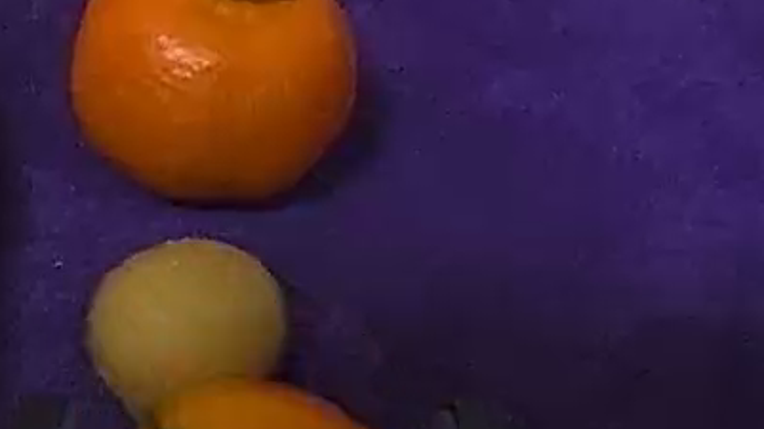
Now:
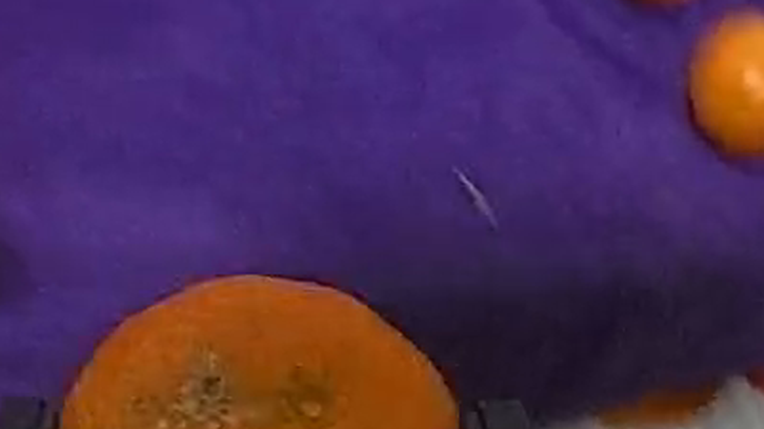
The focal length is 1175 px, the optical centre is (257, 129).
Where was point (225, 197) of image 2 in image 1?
out of view
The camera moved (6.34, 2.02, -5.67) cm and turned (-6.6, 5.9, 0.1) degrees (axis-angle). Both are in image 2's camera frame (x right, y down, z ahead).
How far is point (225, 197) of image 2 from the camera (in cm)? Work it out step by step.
Match in image 1: out of view, so can't triangulate
Estimated depth ≈ 22.9 cm
